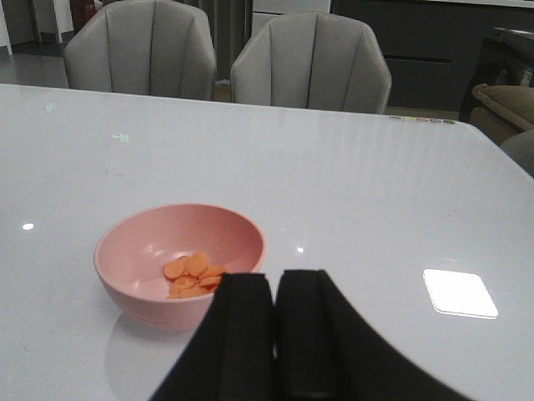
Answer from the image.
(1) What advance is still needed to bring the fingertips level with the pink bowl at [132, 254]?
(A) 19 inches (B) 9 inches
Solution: B
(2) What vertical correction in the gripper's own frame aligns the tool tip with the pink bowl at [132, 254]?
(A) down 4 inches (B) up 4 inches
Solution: A
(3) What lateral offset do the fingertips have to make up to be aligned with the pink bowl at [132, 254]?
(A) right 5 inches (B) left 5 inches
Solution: B
